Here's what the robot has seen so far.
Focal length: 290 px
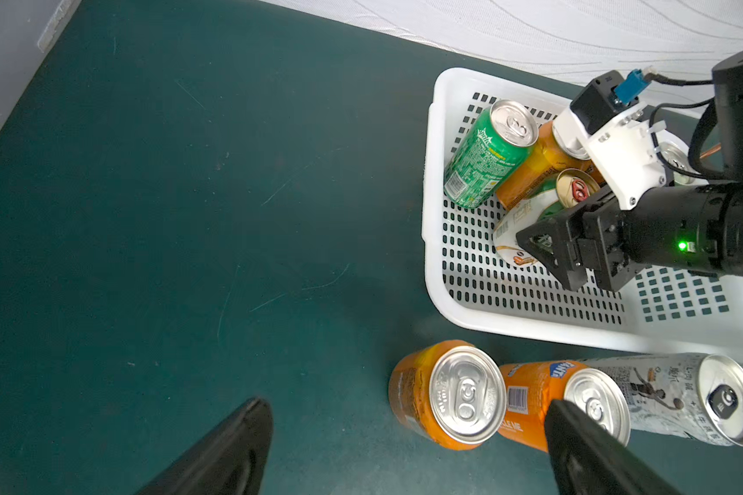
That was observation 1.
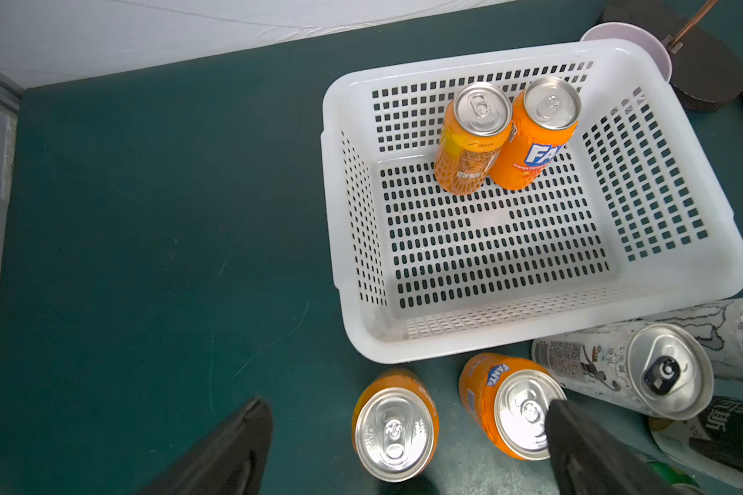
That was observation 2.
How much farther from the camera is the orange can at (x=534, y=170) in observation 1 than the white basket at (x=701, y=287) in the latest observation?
3.1 inches

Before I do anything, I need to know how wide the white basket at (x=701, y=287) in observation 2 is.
approximately 13.5 inches

